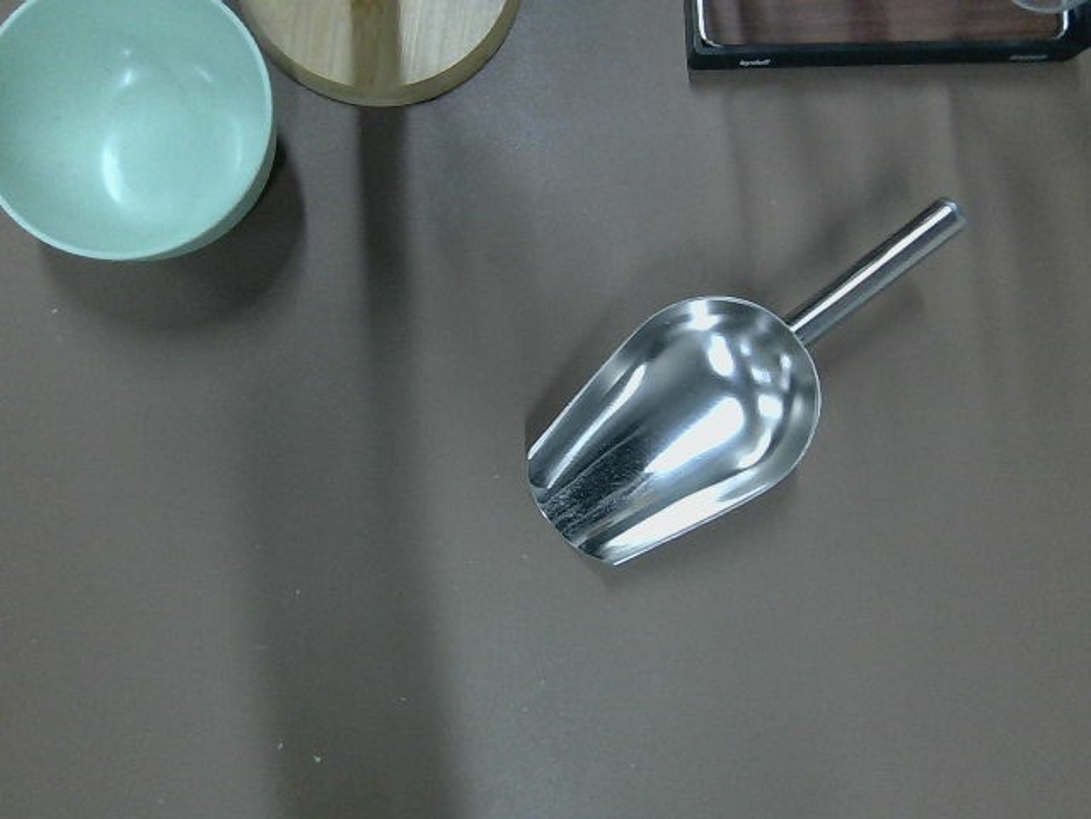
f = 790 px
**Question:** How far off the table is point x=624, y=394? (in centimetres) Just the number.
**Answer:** 2.3

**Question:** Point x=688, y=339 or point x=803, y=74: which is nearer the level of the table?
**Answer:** point x=803, y=74

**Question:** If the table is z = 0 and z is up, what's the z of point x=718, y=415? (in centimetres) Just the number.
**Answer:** 2.0

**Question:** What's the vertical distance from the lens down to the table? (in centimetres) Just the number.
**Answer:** 40.9

